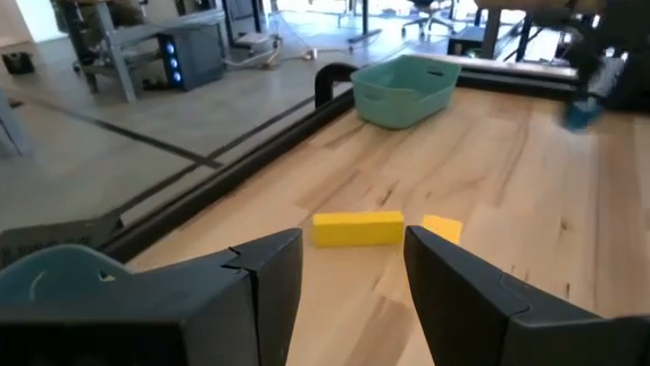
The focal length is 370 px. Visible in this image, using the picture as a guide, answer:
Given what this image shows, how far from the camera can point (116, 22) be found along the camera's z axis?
3017mm

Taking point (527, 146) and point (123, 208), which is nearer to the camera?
point (527, 146)

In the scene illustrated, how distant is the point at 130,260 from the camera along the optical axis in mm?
309

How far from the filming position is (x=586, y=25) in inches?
13.79

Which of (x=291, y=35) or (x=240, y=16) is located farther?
(x=291, y=35)

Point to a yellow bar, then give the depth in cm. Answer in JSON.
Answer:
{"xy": [357, 227], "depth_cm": 30.4}

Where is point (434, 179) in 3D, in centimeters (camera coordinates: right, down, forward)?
(11.7, -0.4, 39.4)

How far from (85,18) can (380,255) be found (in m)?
3.58

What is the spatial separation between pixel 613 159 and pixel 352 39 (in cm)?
403.1

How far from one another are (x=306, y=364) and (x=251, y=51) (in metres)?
4.01

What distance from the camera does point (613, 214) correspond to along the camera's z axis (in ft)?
1.10

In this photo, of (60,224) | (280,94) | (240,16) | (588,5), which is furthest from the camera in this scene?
(240,16)

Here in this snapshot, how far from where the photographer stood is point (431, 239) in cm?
9.5

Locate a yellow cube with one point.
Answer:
[441,227]

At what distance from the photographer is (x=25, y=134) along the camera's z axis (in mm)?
2434

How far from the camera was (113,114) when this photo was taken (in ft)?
9.49

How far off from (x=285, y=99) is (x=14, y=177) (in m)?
1.84

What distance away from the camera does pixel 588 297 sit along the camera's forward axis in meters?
0.26

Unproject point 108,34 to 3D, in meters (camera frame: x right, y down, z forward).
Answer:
(-1.681, -1.152, 2.796)
